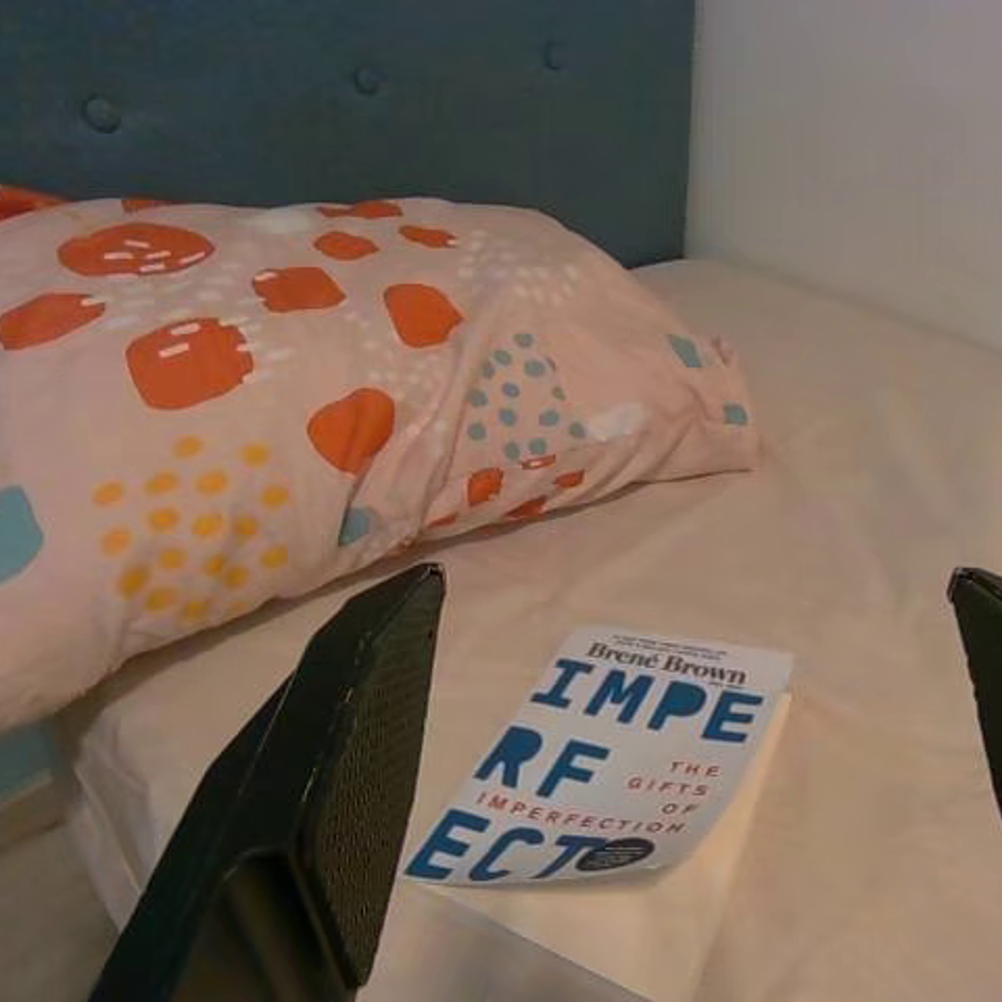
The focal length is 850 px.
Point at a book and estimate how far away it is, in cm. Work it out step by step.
Pixel: (606, 754)
Edge pixels: (509, 723), (744, 840)
Size in pixels = √((744 - 509)² + (840 - 723)²) = 263 px
True size ≈ 13.6 cm
Distance from the camera = focal length · true size / size in pixels = 850 · 13.6 / 263 = 44.0 cm
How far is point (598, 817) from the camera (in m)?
0.393
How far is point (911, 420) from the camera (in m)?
0.772
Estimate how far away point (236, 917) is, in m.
0.063
